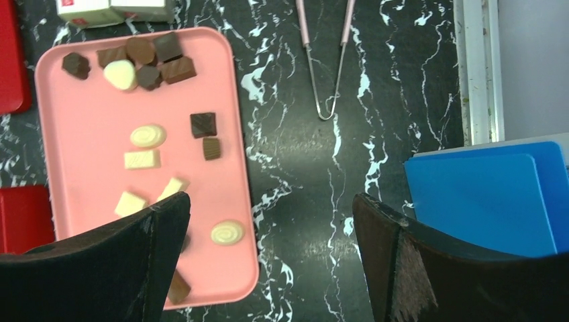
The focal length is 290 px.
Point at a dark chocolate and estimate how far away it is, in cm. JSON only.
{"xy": [166, 43], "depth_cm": 31.3}
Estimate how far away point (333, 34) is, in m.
0.332
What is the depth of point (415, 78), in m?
0.332
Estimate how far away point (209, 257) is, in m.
0.332
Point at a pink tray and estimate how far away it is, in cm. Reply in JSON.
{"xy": [91, 114], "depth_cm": 33.1}
